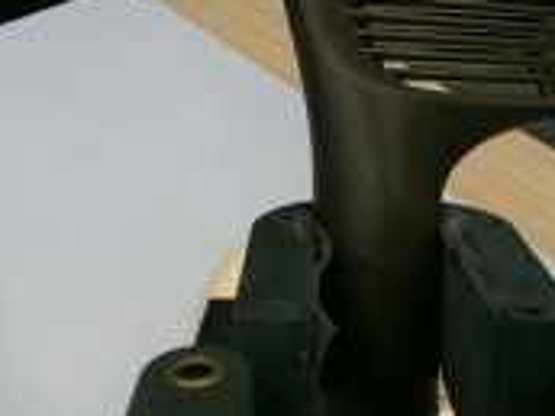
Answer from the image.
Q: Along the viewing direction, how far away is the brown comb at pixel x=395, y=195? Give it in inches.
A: Around 4 inches.
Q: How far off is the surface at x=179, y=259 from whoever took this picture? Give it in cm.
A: Roughly 34 centimeters from the viewpoint.
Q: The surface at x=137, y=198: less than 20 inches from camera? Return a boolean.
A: True
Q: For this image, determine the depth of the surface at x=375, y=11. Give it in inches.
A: The camera is 4 inches from the surface at x=375, y=11.
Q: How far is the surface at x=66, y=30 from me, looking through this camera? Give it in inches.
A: The camera is 19 inches from the surface at x=66, y=30.
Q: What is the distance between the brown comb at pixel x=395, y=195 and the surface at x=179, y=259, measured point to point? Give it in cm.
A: Around 26 centimeters.
